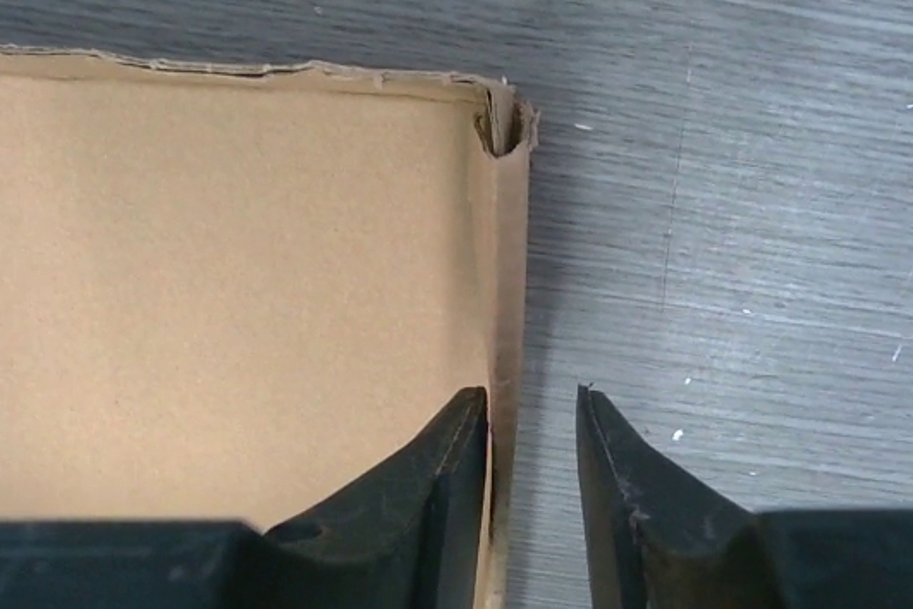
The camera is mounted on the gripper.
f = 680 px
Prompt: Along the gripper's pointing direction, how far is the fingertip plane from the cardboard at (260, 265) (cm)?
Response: About 4.2 centimetres.

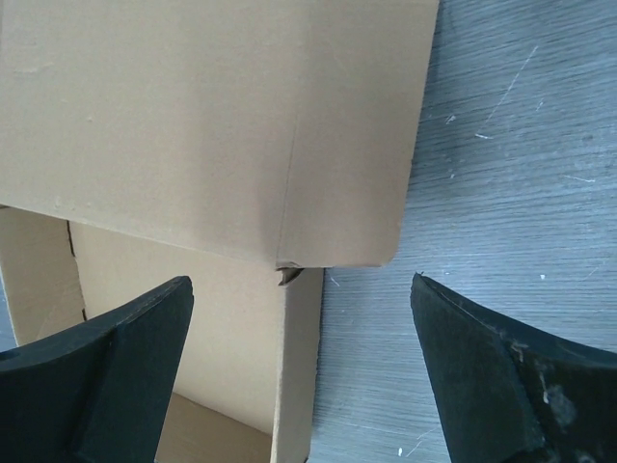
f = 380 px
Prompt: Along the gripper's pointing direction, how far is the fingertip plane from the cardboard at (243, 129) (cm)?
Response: About 8.3 centimetres.

